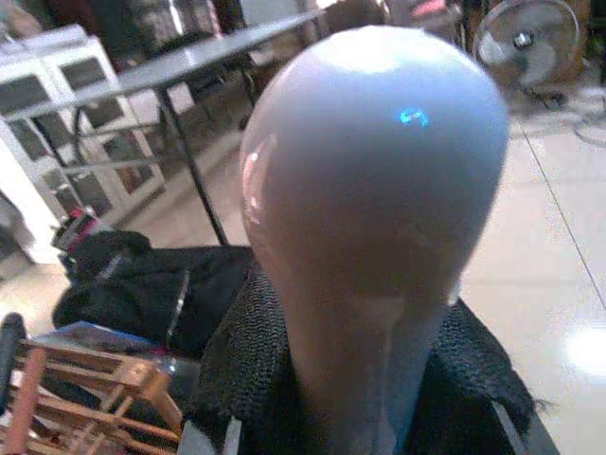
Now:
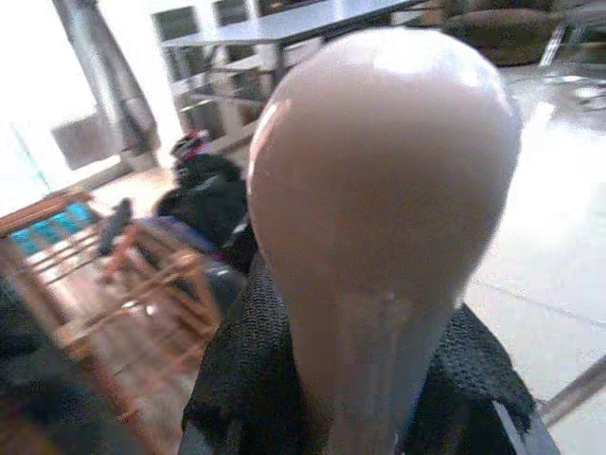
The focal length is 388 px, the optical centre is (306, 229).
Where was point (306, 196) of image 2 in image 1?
moved
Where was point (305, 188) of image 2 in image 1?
moved
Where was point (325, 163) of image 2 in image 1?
moved
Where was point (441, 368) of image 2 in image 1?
on the gripper
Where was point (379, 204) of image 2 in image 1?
moved
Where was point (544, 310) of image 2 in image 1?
[512, 284]
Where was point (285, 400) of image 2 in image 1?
on the gripper
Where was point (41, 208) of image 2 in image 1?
out of view
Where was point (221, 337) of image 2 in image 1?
on the gripper
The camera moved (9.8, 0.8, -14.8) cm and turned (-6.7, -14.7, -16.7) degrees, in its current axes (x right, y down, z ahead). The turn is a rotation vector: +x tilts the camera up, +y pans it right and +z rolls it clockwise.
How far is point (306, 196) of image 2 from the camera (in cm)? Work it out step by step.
Same point in image 1: it moved, so can't triangulate
Depth ~ 5.6 cm
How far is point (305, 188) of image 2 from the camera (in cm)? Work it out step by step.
Same point in image 1: it moved, so can't triangulate
Depth ~ 5.5 cm
